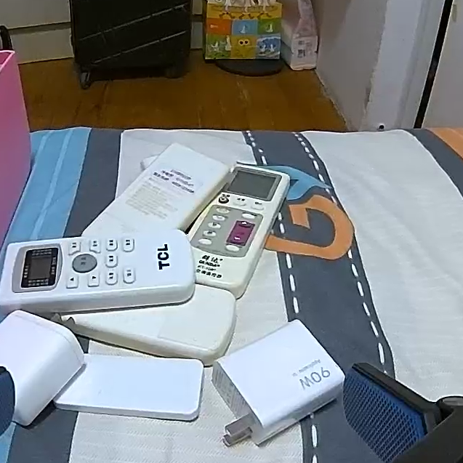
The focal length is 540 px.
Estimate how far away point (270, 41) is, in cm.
167.2
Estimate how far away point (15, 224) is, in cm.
40.8
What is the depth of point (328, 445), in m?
0.267
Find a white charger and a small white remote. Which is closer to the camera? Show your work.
White charger: at (282, 376), depth ≈ 27.5 cm
Small white remote: at (148, 268), depth ≈ 32.5 cm
Compare the depths: 27.5 < 32.5
Closer: white charger
